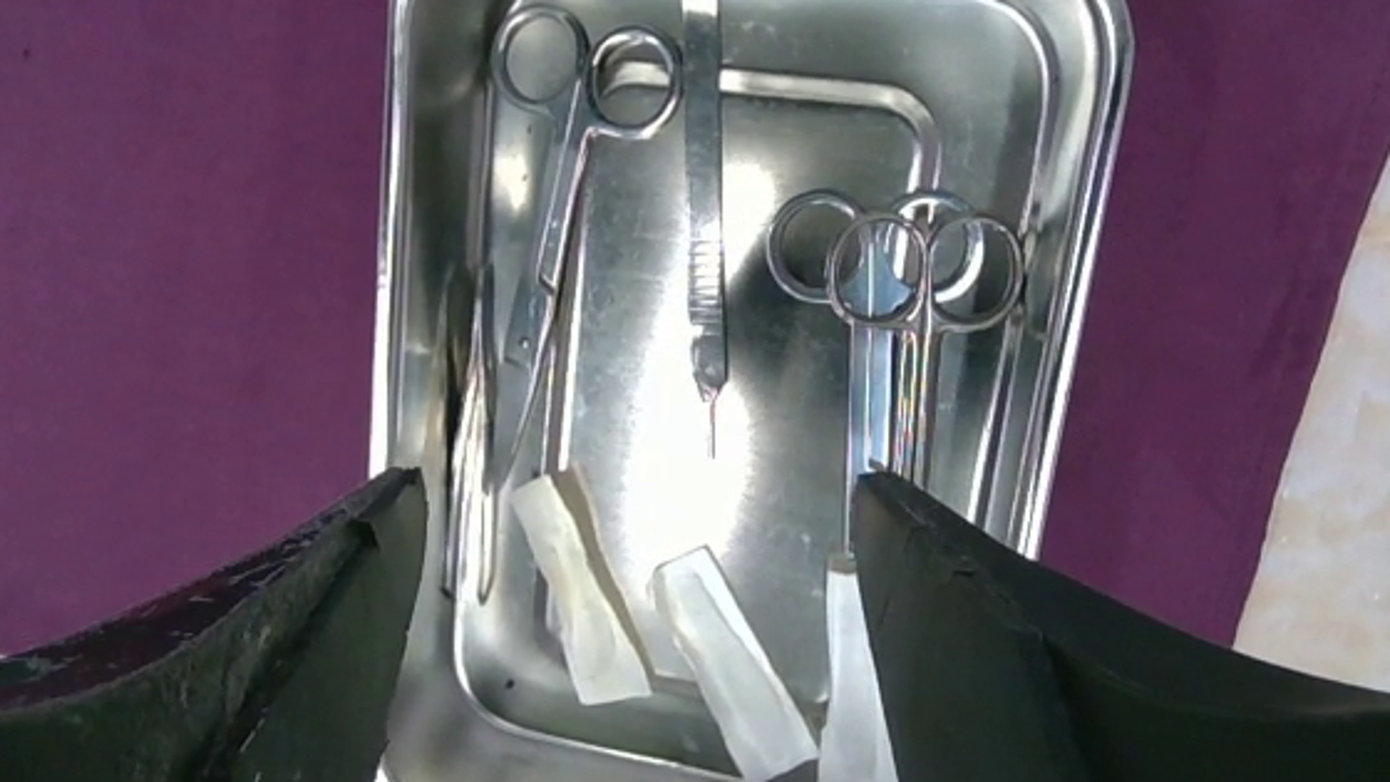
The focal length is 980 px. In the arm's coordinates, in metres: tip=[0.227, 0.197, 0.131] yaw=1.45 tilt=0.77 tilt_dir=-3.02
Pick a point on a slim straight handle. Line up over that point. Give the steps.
Slim straight handle: at (703, 170)
Going straight down, the gripper lands at: (741, 374)
Gap right in the image ~ -0.011 m
Gap up in the image ~ 0.053 m
Image right, in the arm's axes = (cos(yaw), sin(yaw)) = (cos(1.45), sin(1.45)) = (0.121, 0.993)
Image up, in the arm's axes = (-sin(yaw), cos(yaw)) = (-0.993, 0.121)
Move = gap right * image right + gap up * image up = -0.011 * (0.121, 0.993) + 0.053 * (-0.993, 0.121) = (-0.054, -0.005) m
Goal = tip + move = (0.227, 0.197) + (-0.054, -0.005) = (0.173, 0.192) m
Distance to move = sqrt((-0.054)**2 + (-0.005)**2) = 0.054 m
Lined up before moving (within 0.02 m)? 0.054 >= 0.02, so no
